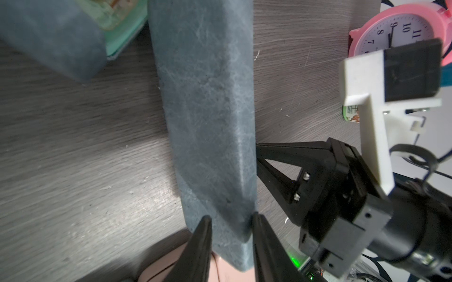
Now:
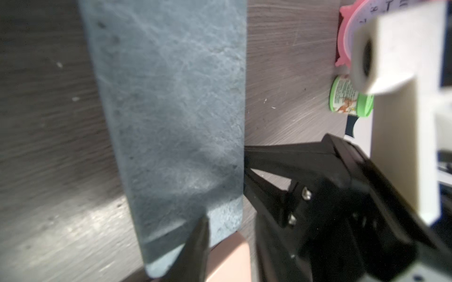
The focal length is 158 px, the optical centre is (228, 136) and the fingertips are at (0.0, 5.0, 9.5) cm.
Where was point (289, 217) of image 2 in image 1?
[295, 195]
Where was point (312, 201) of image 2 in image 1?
[310, 181]
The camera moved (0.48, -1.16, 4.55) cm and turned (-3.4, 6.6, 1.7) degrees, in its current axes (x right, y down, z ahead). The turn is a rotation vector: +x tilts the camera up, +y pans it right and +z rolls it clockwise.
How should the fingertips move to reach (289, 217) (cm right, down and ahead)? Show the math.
Same point in image 1: (295, 195)
Lens distortion: small
Without the rotation = (295, 195) rotated by (3.4, -6.6, -1.7) degrees = (275, 181)
Disparity in y = 181 - 217 = -36 px
Pixels from centre = 181 - 136 = 45 px
Depth = (focal length * move down - pixels from centre * move ahead) / disparity = (158 * (-1.16) - 45 * 4.55) / (-36) = (-183.28 - 204.75) / (-36) = -388.03 / (-36) = 10.8 cm
Right of the camera ~ 4.2 cm
Down from the camera ~ 5.2 cm
Offset = (right, down, depth) - fingertips = (4.2, 5.2, 10.8) - (0.0, 5.0, 9.5) = (4.2, 0.2, 1.3) cm
Between the fingers? maybe
